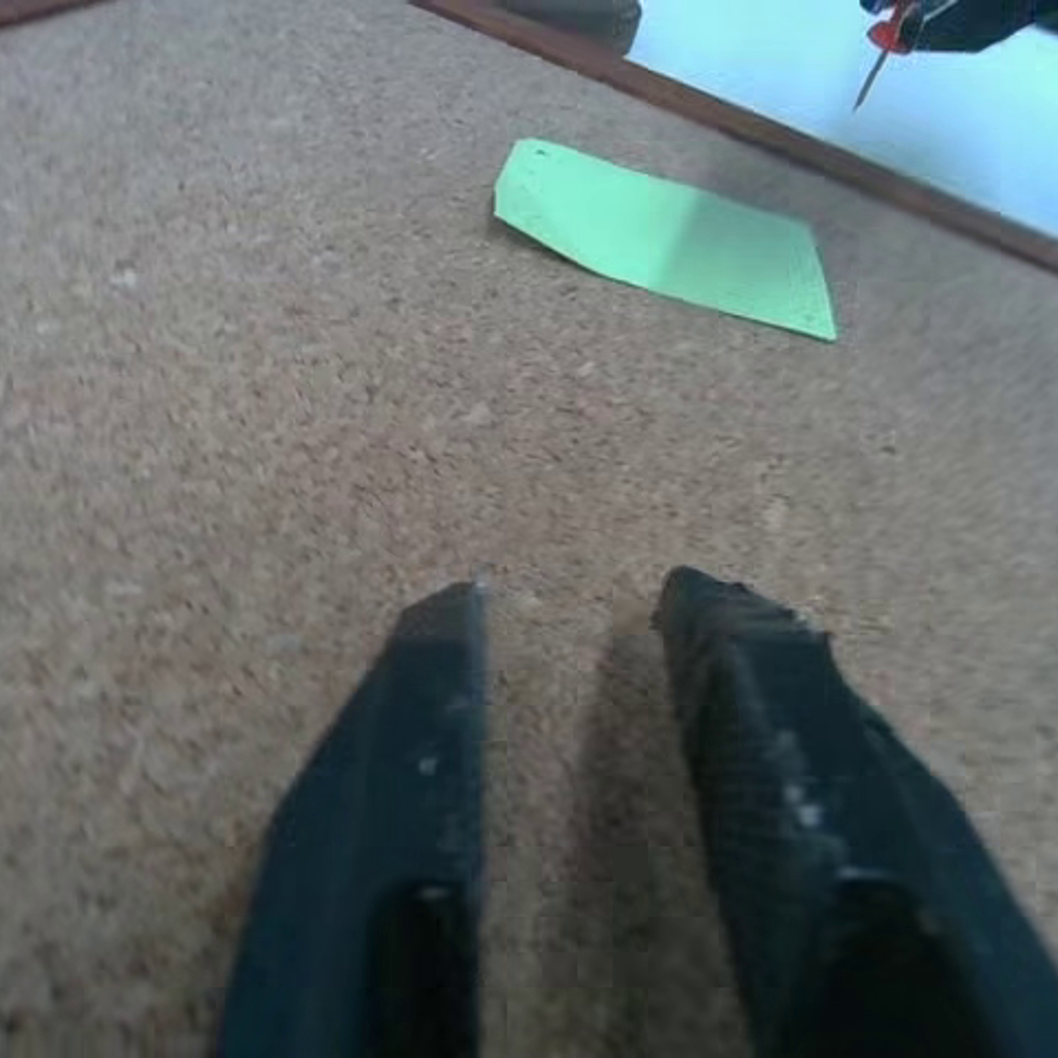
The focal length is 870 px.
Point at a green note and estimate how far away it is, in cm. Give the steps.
Location: (651, 232)
Edges: (496, 183), (826, 288)
Span in pixels = sqrt((826 - 496)^2 + (288 - 183)^2) = 346 px
Physical span: about 7.7 cm
Distance from the camera = focal length * physical span / span in pixels = 870 * 7.7 / 346 = 19.4 cm
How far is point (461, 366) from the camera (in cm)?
14.4
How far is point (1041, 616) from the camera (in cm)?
13.6
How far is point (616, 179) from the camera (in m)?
0.20
